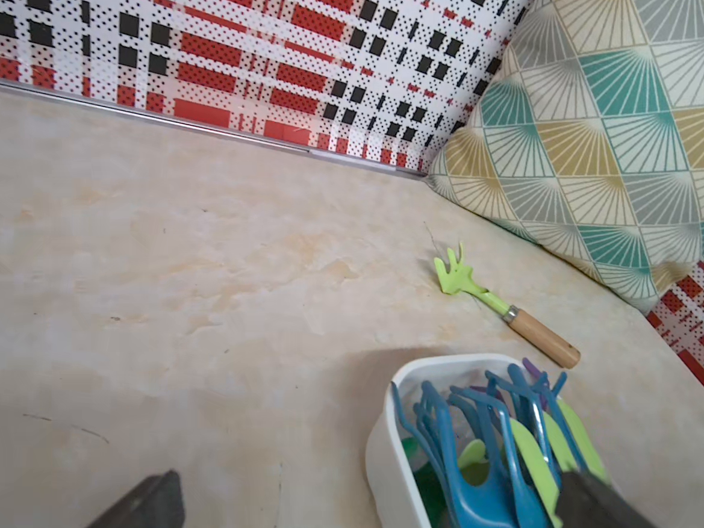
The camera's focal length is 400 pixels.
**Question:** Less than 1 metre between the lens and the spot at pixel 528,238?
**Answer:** Yes.

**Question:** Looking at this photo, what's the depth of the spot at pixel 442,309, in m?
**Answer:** I'd say 0.442 metres.

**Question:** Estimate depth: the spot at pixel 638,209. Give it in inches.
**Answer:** Approximately 20.4 inches.

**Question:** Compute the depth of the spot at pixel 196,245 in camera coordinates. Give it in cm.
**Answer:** Roughly 36.6 centimetres.

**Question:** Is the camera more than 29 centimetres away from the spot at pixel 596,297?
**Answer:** Yes.

